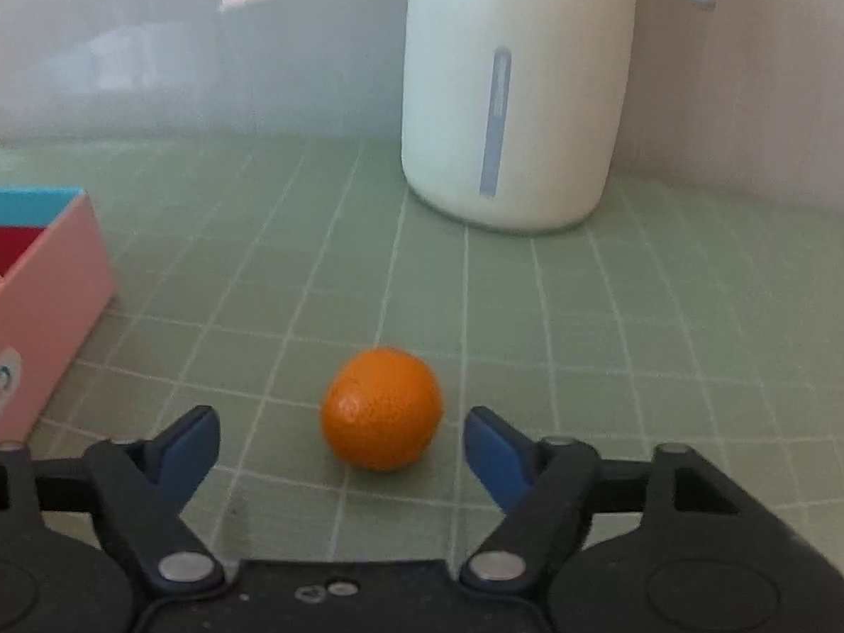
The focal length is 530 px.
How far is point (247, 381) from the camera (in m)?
0.196
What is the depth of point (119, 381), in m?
0.195
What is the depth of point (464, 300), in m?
0.232
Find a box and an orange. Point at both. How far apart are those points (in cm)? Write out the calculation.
Box: at (7, 290), depth ~ 15.4 cm
Orange: at (381, 409), depth ~ 14.8 cm
Offset in the image plane ~ 13.0 cm
Depth offset = 15.4 - 14.8 = 0.6 cm
Distance = sqrt(offset in the image plane**2 + depth offset**2) = sqrt(13.0**2 + 0.6**2) = 13.0 cm
